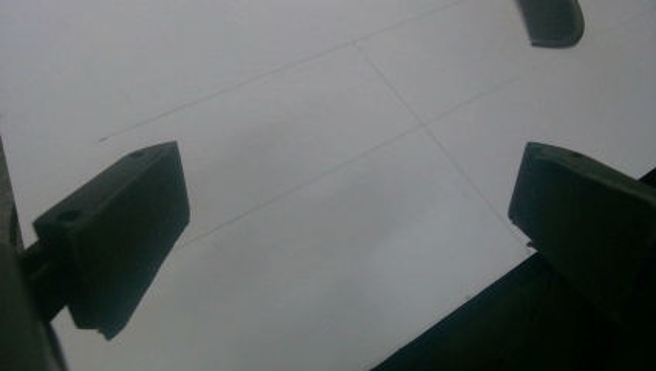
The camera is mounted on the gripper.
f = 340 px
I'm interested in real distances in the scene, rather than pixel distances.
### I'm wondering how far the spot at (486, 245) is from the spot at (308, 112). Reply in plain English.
Straight-line distance, the spot at (308, 112) to the spot at (486, 245): 145 mm.

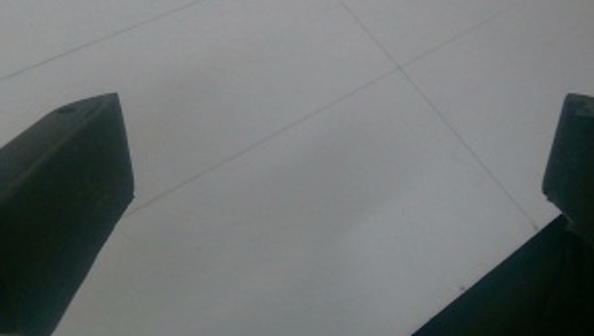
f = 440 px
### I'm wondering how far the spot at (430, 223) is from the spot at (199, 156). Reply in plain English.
Straight-line distance, the spot at (199, 156) to the spot at (430, 223): 112 mm.

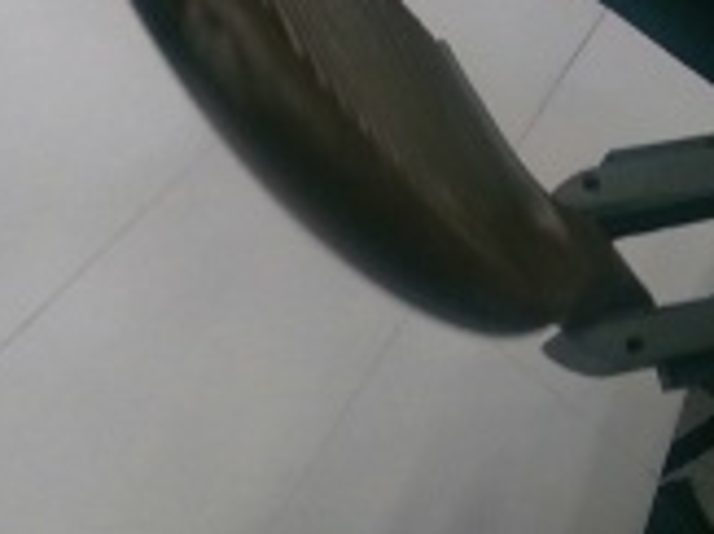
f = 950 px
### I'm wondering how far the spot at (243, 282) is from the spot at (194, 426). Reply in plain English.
Straight-line distance, the spot at (194, 426) to the spot at (243, 282): 56 mm.

